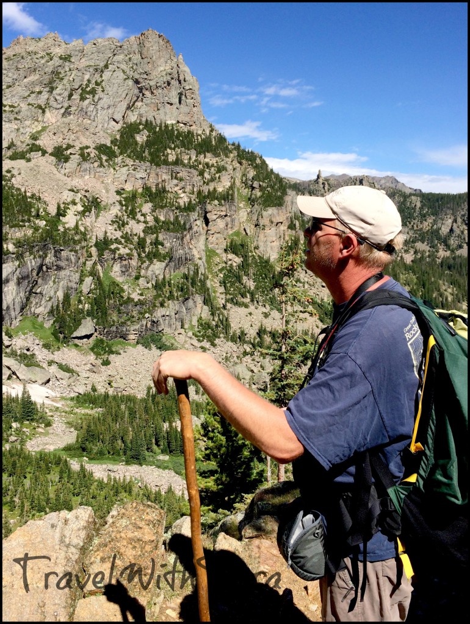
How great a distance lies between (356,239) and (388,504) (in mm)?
1604

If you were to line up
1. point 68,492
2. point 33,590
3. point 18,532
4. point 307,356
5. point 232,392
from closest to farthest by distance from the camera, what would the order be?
point 232,392 < point 33,590 < point 18,532 < point 307,356 < point 68,492

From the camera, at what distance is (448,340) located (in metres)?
2.10

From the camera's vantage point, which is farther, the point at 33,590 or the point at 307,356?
the point at 307,356

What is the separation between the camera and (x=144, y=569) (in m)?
5.84

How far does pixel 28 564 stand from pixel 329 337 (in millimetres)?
5892

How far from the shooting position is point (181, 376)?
2.16 m

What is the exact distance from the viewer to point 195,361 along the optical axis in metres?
2.18

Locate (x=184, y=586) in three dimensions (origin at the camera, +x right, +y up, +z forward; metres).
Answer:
(-0.80, -4.30, 5.89)

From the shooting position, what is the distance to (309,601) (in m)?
5.67

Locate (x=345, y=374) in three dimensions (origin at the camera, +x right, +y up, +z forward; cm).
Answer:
(57, -32, 194)

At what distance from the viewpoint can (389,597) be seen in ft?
7.77

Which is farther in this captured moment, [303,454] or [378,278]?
[378,278]

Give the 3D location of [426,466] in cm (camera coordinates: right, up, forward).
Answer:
(109, -88, 214)

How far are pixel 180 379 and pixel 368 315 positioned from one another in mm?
1219

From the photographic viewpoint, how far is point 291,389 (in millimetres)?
18391

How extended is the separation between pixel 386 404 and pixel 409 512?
70 cm

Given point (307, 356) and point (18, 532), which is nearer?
point (18, 532)

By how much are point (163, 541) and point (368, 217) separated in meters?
6.95

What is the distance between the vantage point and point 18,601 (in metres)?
4.89

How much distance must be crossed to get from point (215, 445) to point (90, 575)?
20.2 m

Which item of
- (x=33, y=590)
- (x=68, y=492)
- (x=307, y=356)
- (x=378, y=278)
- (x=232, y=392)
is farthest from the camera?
(x=68, y=492)

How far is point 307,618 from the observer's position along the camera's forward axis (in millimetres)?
5180
